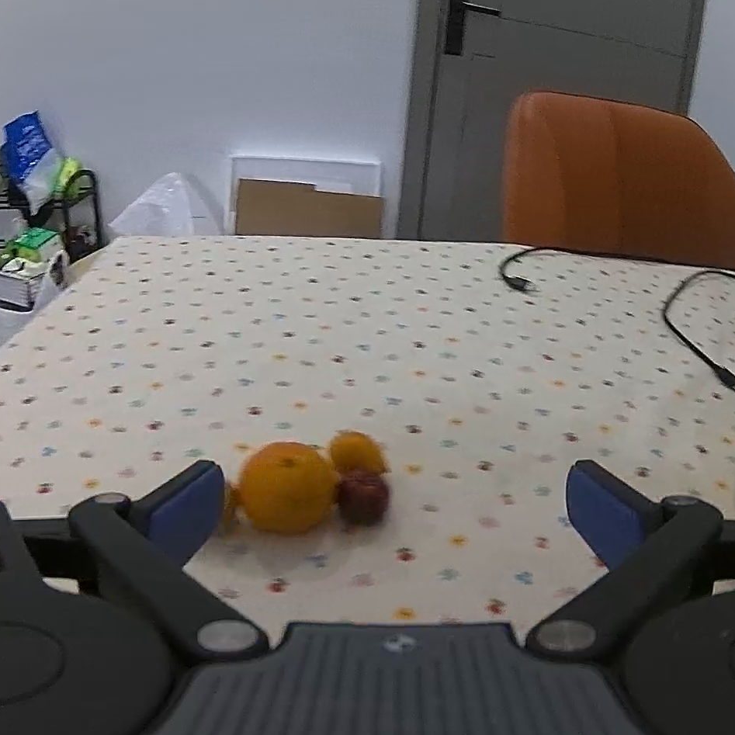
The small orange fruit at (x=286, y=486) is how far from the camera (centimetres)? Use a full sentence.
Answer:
The distance between the lens and the small orange fruit at (x=286, y=486) is 22.6 centimetres.
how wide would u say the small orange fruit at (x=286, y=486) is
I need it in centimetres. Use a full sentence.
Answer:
The small orange fruit at (x=286, y=486) is roughly 4.0 centimetres across.
